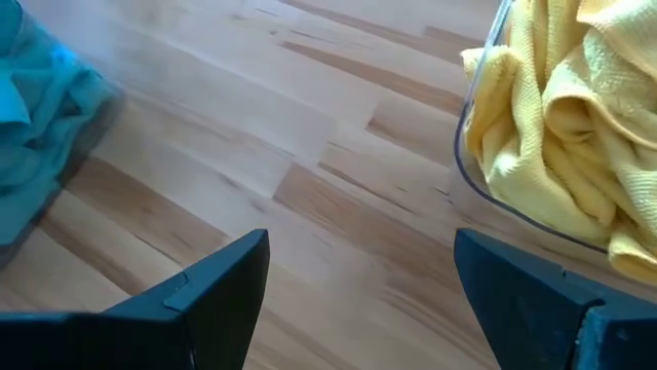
To slide the teal cloth @ (55, 93) away from the centre of the photo, which side of it should you push on, right or left?
Answer:
right
Assuming x increases rightward, does the yellow towel @ (562, 127) have a smaller x-coordinate than the image's centre pixel?
Answer:
no
Right or left: which direction should I push the teal cloth @ (55, 93) to close its gap with the photo's centre line?
Answer:
right
If a curtain were drawn across the photo starting from the left edge, would the yellow towel @ (562, 127) be hidden before the centre is?
Answer:
no
